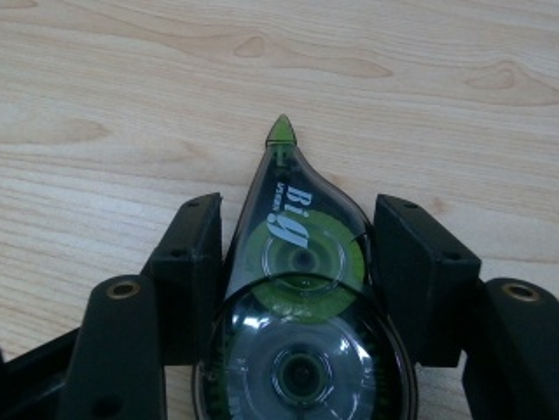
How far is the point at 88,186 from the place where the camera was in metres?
0.120

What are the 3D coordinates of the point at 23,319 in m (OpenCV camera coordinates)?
(-0.069, 0.030, 0.098)

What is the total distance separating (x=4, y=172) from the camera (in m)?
0.122

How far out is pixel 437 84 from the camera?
0.498 feet

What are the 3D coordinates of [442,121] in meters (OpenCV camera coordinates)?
(0.060, -0.032, 0.142)

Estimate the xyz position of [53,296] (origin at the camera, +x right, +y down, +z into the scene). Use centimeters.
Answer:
(-6.3, 2.4, 10.2)

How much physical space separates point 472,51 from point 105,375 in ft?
0.584

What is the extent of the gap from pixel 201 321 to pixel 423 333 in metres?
0.045

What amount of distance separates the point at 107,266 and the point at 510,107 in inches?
6.03

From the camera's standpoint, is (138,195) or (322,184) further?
(138,195)

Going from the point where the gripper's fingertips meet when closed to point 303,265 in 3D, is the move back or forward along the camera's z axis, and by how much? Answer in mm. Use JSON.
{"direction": "back", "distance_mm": 26}

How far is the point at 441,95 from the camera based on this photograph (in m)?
0.149

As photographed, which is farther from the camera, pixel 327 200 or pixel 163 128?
pixel 163 128

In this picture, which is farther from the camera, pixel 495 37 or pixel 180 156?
pixel 495 37

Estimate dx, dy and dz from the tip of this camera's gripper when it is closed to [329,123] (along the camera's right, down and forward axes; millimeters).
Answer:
(15, -40, 26)

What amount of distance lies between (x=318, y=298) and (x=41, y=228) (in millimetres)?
88

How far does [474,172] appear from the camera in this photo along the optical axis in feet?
0.430

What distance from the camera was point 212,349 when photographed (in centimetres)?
7.9

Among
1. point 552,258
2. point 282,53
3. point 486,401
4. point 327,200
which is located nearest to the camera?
point 486,401

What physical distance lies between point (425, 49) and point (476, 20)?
0.114 ft

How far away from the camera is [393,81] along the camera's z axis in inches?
5.97

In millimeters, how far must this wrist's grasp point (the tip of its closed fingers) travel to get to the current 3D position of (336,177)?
29

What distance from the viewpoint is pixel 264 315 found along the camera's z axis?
0.080m

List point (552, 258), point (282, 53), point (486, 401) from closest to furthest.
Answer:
point (486, 401)
point (552, 258)
point (282, 53)

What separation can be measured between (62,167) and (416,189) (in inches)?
4.66

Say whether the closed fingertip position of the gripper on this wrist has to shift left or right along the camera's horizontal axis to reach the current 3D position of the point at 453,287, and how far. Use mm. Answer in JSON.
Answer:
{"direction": "right", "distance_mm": 31}

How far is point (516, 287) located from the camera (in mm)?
73
